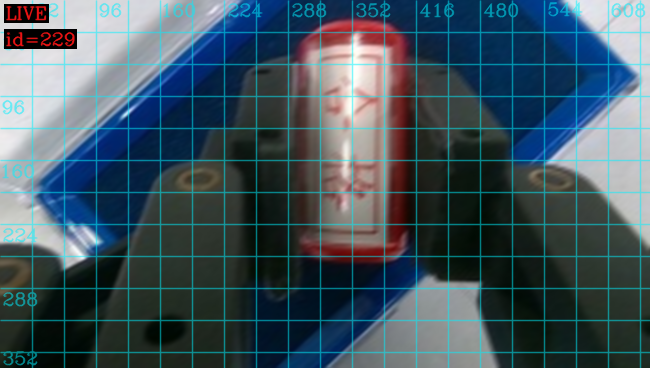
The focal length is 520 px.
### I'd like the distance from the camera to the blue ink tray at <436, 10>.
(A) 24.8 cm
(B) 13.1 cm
B

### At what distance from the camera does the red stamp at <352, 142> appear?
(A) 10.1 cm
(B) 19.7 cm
A

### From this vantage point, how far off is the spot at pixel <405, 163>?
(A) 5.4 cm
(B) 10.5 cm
B

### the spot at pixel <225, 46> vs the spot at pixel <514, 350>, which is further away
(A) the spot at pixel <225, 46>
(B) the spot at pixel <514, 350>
A

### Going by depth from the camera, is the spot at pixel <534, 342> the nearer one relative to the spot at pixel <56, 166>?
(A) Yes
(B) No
A

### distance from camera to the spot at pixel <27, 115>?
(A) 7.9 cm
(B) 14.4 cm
B

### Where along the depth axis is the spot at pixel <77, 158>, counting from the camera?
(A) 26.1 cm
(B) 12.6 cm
B

